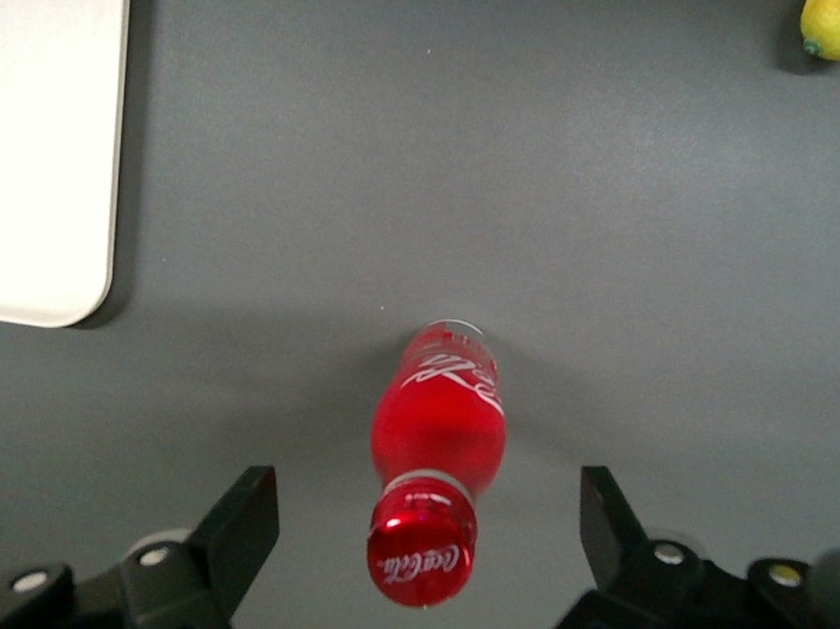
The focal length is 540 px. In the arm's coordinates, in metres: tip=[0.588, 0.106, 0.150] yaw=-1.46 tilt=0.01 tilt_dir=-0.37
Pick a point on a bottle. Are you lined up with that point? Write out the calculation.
Bottle: at (439, 425)
Going straight down, the gripper lands at: (422, 478)
Offset right in the image ≈ 0.004 m
Offset up in the image ≈ 0.007 m
Image right, in the arm's axes = (cos(yaw), sin(yaw)) = (cos(-1.46), sin(-1.46)) = (0.111, -0.994)
Image up, in the arm's axes = (-sin(yaw), cos(yaw)) = (0.994, 0.111)
Move = offset right · image right + offset up · image up = 0.004 · (0.111, -0.994) + 0.007 · (0.994, 0.111) = (0.007, -0.003) m
Target = tip + move = (0.588, 0.106) + (0.007, -0.003) = (0.595, 0.103) m
Distance to move = √(0.007² + (-0.003)²) = 0.008 m
Lined up (within 0.02 m)? 0.008 < 0.02, so yes
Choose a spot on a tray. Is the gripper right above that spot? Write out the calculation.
Tray: at (58, 138)
Going straight down, the gripper lands at: (422, 478)
Offset right in the image ≈ -0.205 m
Offset up in the image ≈ 0.124 m
Image right, in the arm's axes = (cos(yaw), sin(yaw)) = (cos(-1.46), sin(-1.46)) = (0.111, -0.994)
Image up, in the arm's axes = (-sin(yaw), cos(yaw)) = (0.994, 0.111)
Move = offset right · image right + offset up · image up = -0.205 · (0.111, -0.994) + 0.124 · (0.994, 0.111) = (0.101, 0.218) m
Target = tip + move = (0.588, 0.106) + (0.101, 0.218) = (0.689, 0.324) m
Distance to move = √(0.101² + 0.218²) = 0.240 m
Lined up (within 0.02 m)? 0.240 ≥ 0.02, so no
